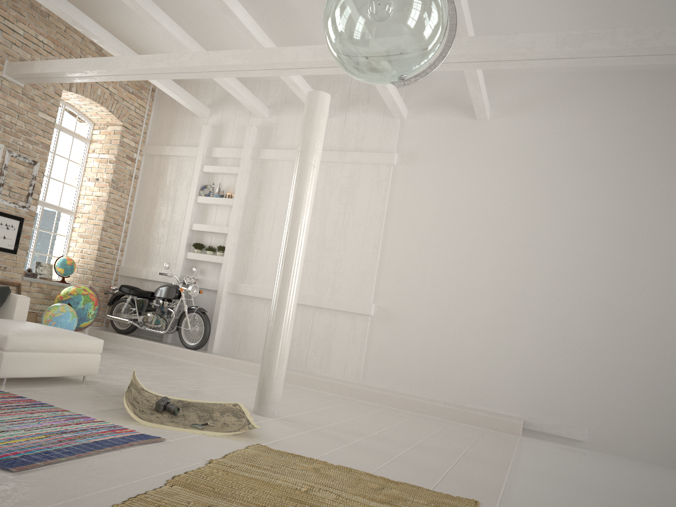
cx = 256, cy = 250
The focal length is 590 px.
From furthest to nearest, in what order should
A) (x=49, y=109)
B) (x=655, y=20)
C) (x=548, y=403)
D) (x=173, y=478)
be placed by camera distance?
(x=49, y=109)
(x=548, y=403)
(x=655, y=20)
(x=173, y=478)

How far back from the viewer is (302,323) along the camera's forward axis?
8882 millimetres

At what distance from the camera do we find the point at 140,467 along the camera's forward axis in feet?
10.2

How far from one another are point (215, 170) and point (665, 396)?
6926mm

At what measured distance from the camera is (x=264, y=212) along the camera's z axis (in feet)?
31.2

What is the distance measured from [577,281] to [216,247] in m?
5.29

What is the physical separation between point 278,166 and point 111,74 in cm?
321

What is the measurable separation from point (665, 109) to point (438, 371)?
4.33 metres

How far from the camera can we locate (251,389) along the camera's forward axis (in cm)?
702

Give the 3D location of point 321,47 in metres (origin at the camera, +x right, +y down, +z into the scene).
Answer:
(0.65, -2.03, 5.91)

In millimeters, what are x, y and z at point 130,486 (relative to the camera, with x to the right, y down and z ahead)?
(-602, 1122, 2800)

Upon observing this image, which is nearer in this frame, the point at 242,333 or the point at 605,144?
the point at 605,144

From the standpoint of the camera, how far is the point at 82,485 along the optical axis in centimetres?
270

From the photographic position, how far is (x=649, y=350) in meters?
6.96

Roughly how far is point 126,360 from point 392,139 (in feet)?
16.3

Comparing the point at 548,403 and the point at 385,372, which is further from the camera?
the point at 385,372

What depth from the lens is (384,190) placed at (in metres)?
8.68

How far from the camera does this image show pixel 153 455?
3.40 m

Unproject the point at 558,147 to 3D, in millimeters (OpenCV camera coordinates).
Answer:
(3985, -1359, 7768)

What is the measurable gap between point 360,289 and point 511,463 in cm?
370

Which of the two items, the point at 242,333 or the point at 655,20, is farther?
the point at 242,333

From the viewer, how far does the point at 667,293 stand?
22.9 ft

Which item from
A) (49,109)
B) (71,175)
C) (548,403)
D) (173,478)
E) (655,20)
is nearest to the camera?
(173,478)
